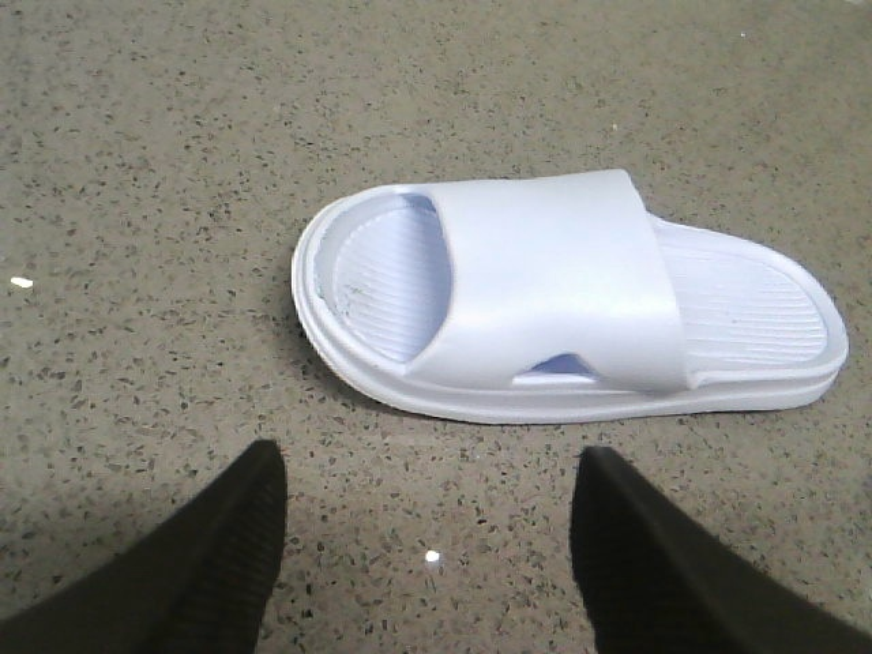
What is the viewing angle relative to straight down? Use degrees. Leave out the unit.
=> 37
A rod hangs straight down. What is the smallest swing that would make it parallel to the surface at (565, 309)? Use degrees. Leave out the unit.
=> 75
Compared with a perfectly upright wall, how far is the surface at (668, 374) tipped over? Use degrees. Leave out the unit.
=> 12
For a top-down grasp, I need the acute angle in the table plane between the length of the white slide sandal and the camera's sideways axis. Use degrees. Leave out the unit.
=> 6
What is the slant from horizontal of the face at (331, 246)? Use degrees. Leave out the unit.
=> 46
